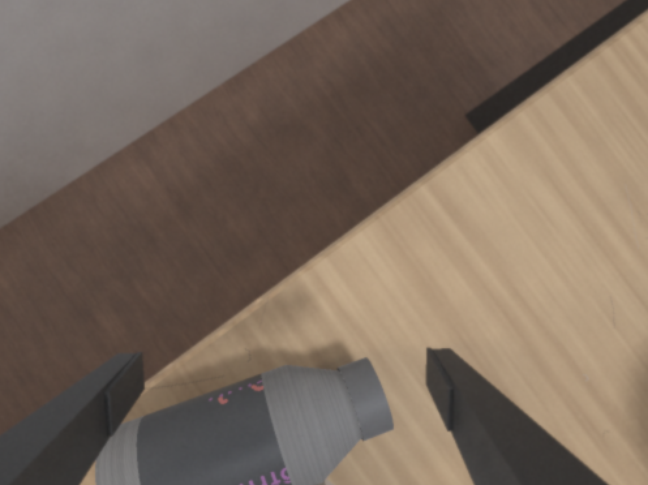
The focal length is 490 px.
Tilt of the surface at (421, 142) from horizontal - 0°
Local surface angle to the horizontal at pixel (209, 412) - 57°
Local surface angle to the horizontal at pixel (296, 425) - 17°
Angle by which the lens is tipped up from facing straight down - 8°
